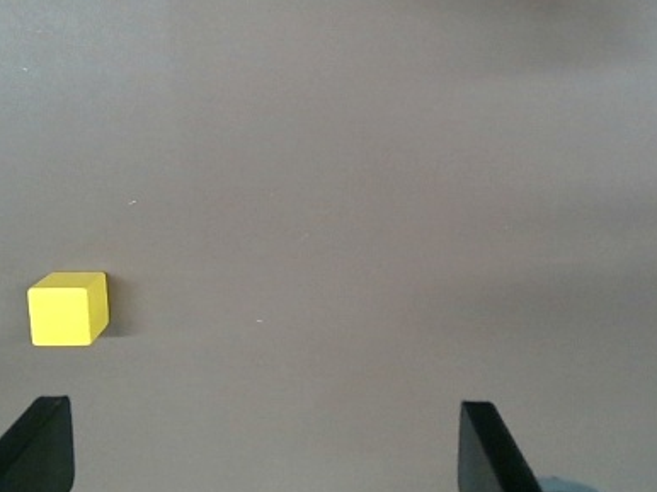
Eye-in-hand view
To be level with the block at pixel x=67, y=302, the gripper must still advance 361 mm.
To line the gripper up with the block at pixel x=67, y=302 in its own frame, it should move 186 mm to the left and 83 mm down.
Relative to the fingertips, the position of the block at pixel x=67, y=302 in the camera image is higher.
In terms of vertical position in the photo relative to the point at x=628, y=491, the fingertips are further up.
